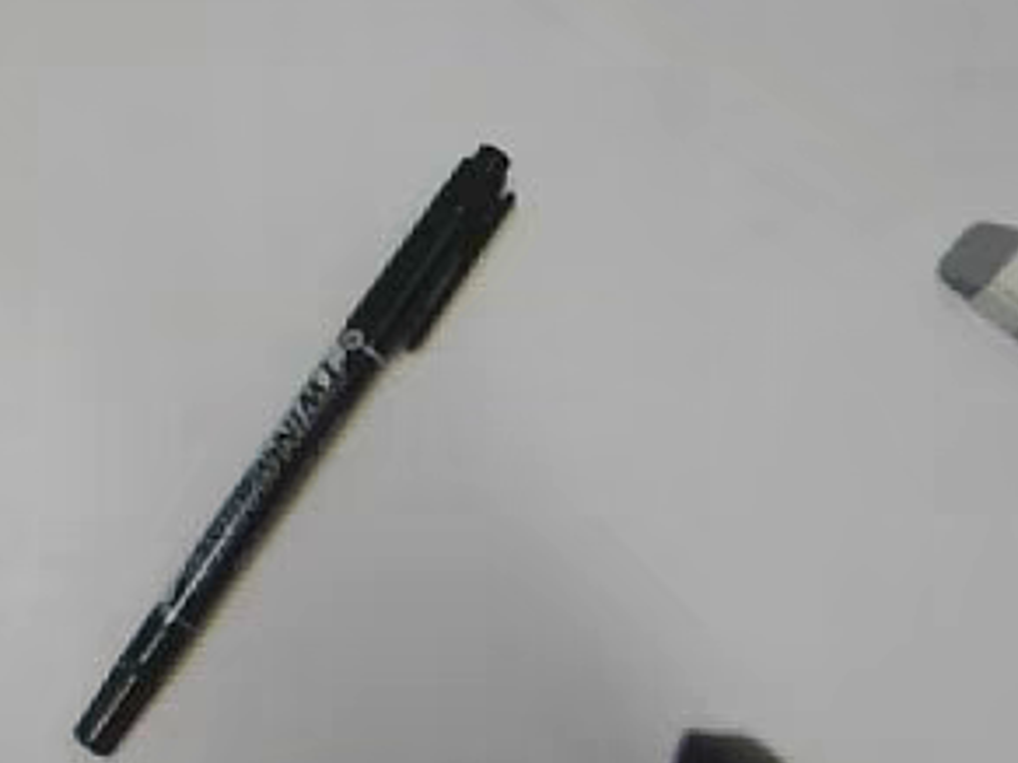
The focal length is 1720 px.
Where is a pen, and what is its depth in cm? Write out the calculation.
Pixel: (390, 320)
Edge pixels: (85, 746), (506, 162)
Span in the image = sqrt((506 - 85)^2 + (746 - 162)^2) = 720 px
True span: about 13.7 cm
Depth = focal length * true span / span in the image = 1720 * 13.7 / 720 = 32.7 cm
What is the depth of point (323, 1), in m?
0.356
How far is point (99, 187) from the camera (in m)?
0.345
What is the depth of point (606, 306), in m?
0.335
